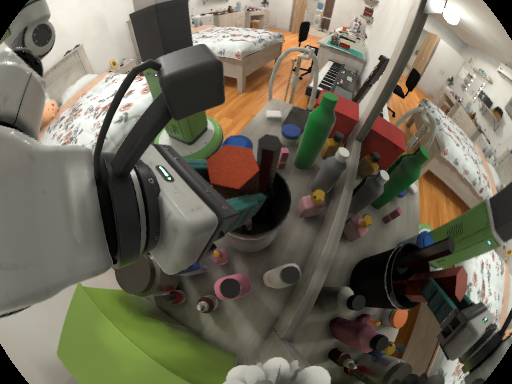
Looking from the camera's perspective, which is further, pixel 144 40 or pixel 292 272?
pixel 144 40

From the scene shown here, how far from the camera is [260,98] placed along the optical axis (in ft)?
6.13

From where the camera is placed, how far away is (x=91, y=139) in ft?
2.33

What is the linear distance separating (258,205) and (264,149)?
0.220 ft

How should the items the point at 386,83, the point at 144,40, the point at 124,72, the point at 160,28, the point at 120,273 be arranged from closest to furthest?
the point at 120,273 → the point at 386,83 → the point at 160,28 → the point at 144,40 → the point at 124,72

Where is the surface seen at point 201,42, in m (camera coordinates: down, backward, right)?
(-1.757, -1.522, -0.640)

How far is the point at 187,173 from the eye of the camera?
0.415 feet

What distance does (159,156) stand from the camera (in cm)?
12.1

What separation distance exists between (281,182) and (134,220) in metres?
0.26

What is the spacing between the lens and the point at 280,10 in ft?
11.65

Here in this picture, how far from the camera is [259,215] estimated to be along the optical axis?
1.201 feet

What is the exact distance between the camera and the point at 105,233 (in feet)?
0.20

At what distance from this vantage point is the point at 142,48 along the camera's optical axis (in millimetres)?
411

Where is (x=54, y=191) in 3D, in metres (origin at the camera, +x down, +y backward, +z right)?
(0.000, -0.040, -0.084)

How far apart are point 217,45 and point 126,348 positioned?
7.382 ft

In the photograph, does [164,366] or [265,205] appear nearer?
[164,366]

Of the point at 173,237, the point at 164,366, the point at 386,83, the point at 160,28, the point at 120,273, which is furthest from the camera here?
the point at 160,28

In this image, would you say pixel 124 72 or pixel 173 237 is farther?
pixel 124 72

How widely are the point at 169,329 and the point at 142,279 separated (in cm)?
12.0

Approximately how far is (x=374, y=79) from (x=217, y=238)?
868 mm

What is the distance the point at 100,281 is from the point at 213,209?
3.428 ft

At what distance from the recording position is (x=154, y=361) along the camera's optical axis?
0.411 ft

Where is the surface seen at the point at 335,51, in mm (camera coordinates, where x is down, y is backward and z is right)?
(-1419, -1293, 803)
